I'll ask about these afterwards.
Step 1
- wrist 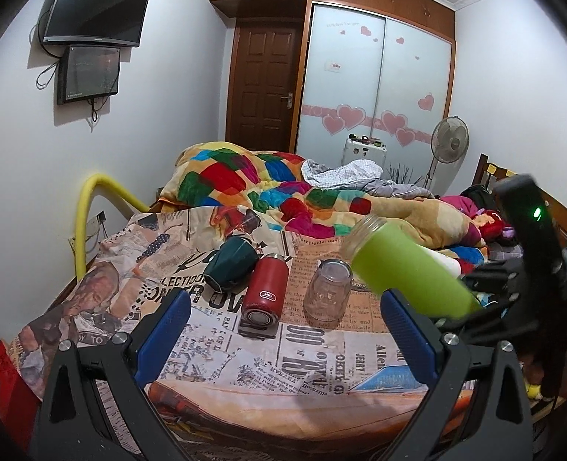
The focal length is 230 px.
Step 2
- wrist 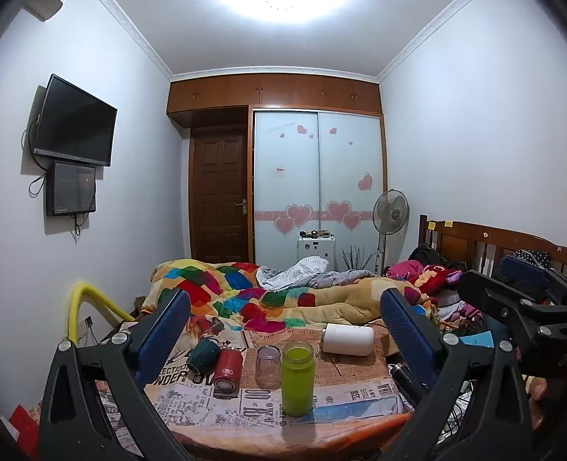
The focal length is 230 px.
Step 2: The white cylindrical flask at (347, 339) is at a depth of 0.526m.
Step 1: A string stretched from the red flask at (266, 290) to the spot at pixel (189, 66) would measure 2.217m.
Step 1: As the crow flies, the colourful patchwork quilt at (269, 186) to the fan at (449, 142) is 1.546m.
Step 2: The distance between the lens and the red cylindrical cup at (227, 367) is 0.447m.
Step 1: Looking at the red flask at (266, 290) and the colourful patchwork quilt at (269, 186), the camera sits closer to the red flask.
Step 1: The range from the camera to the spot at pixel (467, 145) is 1.399m.
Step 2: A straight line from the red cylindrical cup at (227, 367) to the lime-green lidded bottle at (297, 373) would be 0.205m long.
